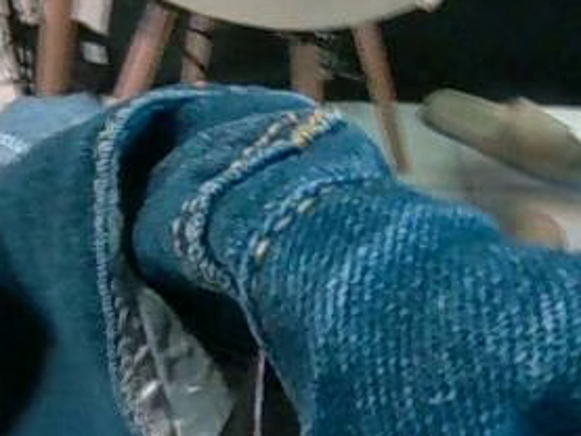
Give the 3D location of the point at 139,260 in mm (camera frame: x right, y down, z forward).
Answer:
(-20, 6, 112)

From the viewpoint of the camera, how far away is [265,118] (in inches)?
4.26

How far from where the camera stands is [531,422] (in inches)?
2.47

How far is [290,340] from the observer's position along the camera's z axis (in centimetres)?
6.9

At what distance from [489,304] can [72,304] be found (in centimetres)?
7.4

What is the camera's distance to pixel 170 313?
0.371 ft

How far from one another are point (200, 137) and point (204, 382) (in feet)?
0.108

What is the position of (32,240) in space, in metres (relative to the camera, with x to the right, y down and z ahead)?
(-0.038, 0.003, 0.125)

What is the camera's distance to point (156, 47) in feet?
2.993

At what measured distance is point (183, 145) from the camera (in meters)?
0.115

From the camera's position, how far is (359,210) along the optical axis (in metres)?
0.071

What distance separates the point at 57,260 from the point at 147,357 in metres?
0.020

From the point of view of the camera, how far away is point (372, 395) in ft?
0.207

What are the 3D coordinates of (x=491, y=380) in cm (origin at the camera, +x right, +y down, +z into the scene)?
(1.5, 1.2, 6.1)

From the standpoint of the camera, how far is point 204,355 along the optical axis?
0.374ft
